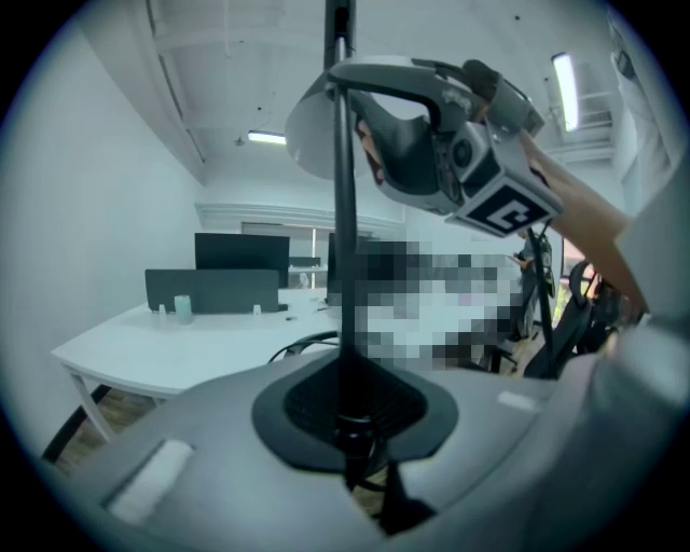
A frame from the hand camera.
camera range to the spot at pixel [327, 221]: 392.9 cm
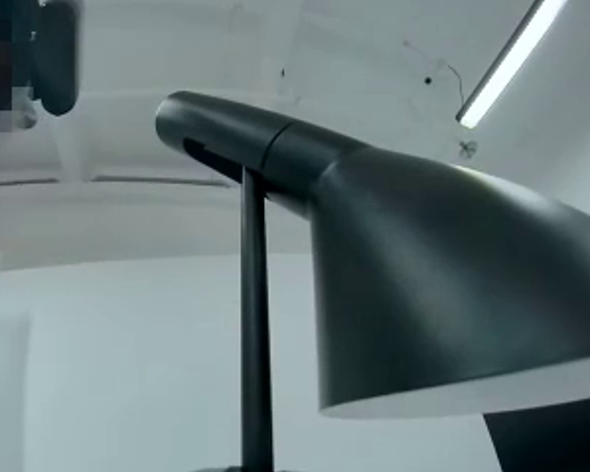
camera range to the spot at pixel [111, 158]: 240.8 cm
